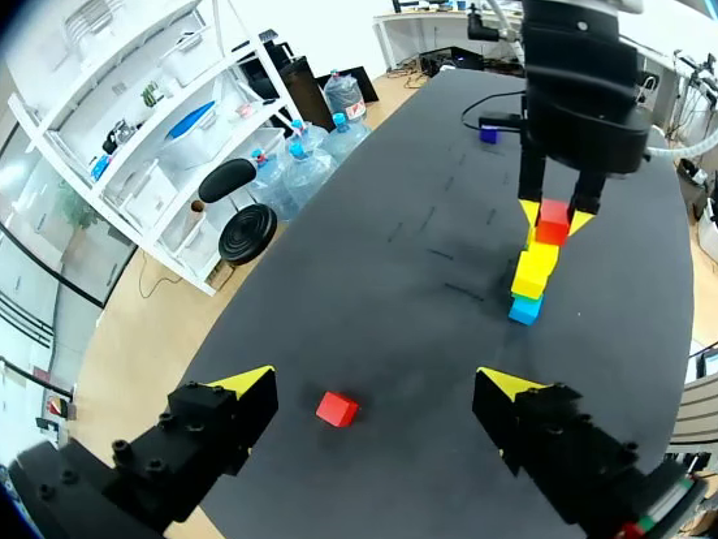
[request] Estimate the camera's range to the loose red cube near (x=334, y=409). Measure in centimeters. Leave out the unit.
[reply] 26
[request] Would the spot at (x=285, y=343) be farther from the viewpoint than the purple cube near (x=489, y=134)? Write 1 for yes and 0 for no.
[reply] 0
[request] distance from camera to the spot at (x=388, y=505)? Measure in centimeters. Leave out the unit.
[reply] 21
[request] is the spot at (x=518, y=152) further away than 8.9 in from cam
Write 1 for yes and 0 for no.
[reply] 1
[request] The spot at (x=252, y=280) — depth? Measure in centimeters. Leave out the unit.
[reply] 42
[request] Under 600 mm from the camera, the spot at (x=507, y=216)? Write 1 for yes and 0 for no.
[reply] 1
